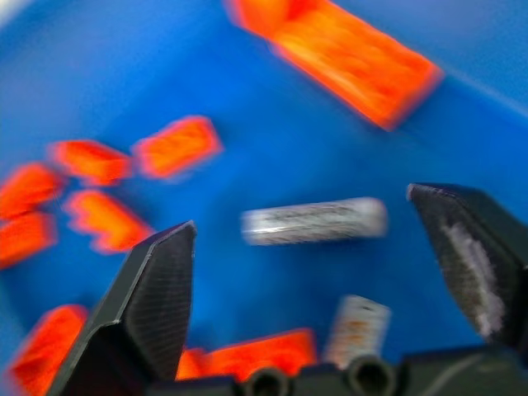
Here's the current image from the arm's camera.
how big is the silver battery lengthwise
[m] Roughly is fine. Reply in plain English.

0.06 metres end to end.

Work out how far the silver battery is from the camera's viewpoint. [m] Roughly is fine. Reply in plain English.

Depth: 0.12 metres.

